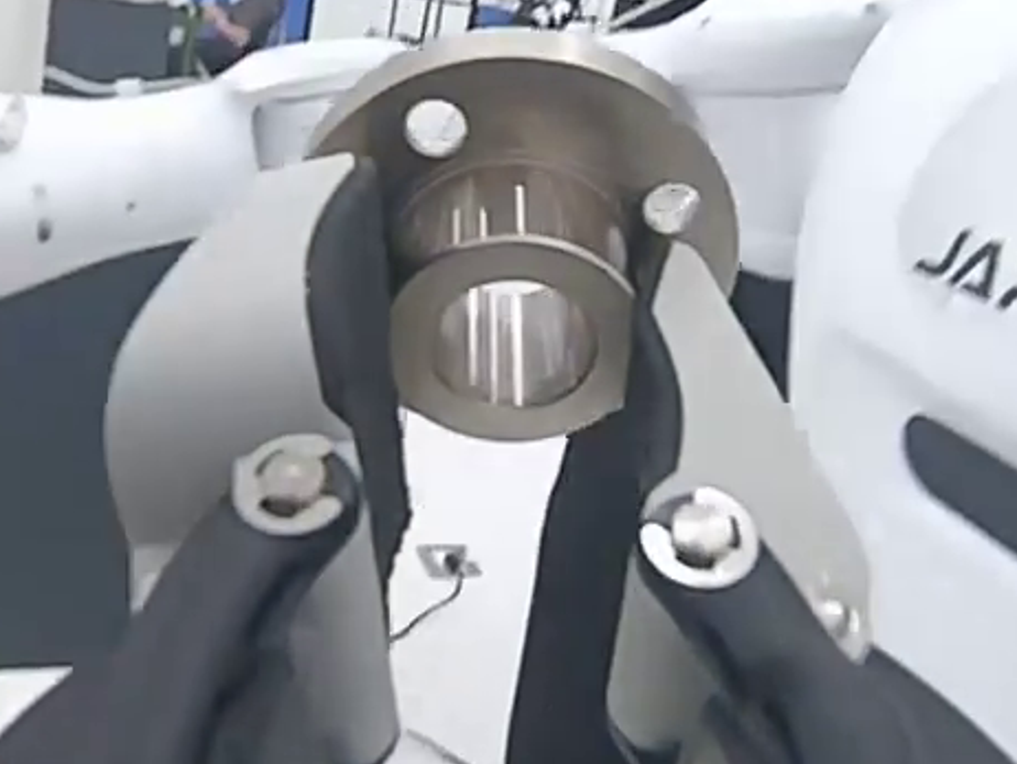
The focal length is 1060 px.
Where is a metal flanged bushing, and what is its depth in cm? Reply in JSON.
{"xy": [516, 153], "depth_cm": 12.4}
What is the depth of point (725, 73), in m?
0.452
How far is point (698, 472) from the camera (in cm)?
9.8
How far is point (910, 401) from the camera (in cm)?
24.7
